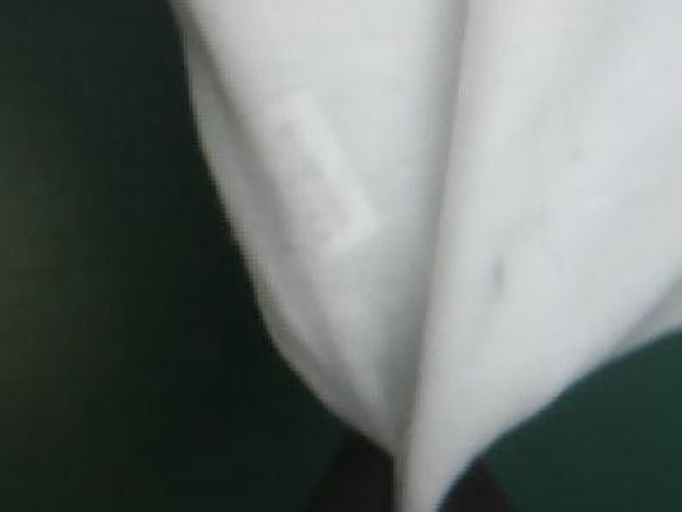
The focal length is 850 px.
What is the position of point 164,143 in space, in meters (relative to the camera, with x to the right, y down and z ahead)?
(-0.034, -0.022, 0.168)

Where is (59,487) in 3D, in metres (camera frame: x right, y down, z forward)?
(-0.058, 0.048, 0.181)

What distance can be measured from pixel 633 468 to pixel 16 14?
0.506ft

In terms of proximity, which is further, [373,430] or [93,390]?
[93,390]

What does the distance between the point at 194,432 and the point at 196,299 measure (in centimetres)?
2.8

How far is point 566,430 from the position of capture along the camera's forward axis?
0.180 m

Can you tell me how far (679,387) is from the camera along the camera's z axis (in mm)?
179

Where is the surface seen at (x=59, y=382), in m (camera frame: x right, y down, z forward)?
(-0.056, 0.025, 0.177)

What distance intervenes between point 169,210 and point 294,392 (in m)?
0.045

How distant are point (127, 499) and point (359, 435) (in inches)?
3.56

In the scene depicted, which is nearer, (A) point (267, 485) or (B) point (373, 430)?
(B) point (373, 430)

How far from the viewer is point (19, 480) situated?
0.181 meters

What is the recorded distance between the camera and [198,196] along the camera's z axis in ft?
0.554

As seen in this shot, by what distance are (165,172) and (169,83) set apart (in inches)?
0.67

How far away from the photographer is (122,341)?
0.575 ft

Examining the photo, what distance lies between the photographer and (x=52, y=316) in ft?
0.570

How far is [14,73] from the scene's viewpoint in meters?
0.164

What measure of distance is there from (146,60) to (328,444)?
0.085 m

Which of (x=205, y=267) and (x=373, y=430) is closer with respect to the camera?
(x=373, y=430)

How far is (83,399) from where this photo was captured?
0.177 m

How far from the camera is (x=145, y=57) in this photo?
0.163 meters
